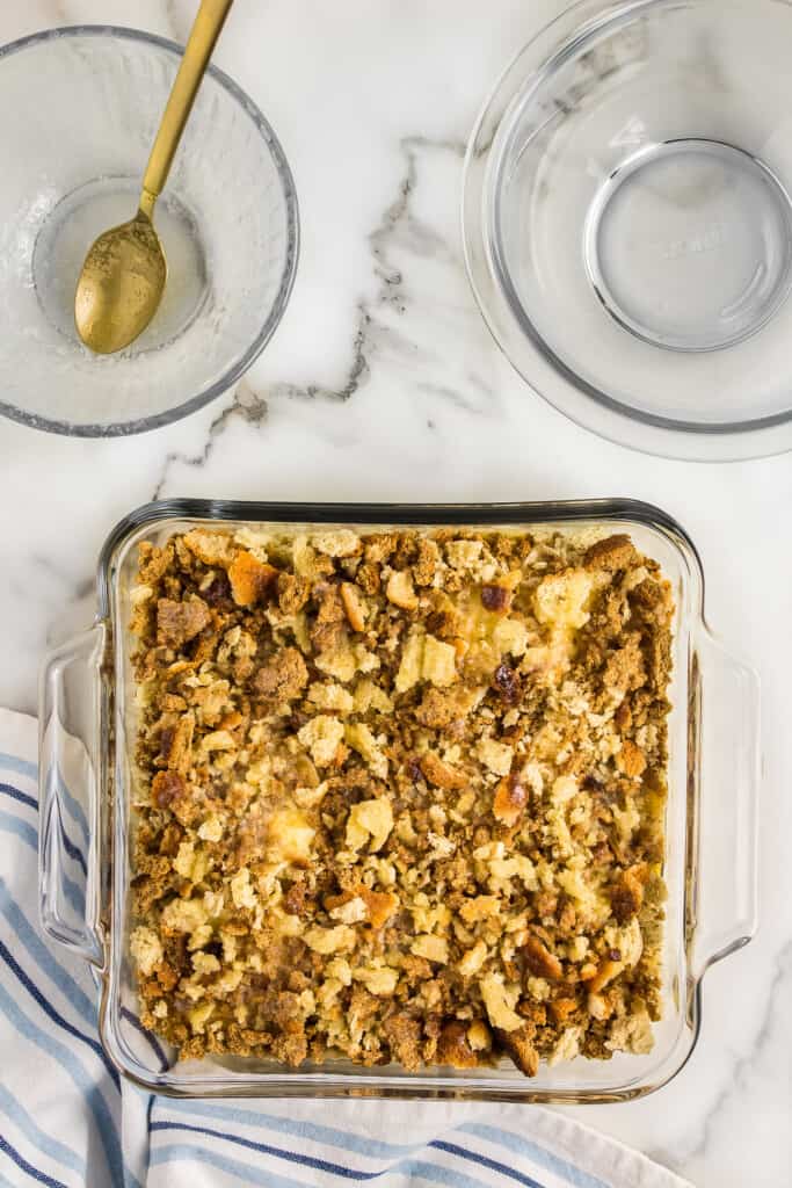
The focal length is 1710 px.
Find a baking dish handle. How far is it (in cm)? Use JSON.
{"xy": [725, 804], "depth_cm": 64.4}
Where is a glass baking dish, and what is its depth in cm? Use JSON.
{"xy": [106, 820], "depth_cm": 62.3}
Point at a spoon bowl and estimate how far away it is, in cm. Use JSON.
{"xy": [120, 285], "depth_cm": 63.0}
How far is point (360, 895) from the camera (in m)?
0.608
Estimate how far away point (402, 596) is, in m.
0.607
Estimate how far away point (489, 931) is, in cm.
60.9
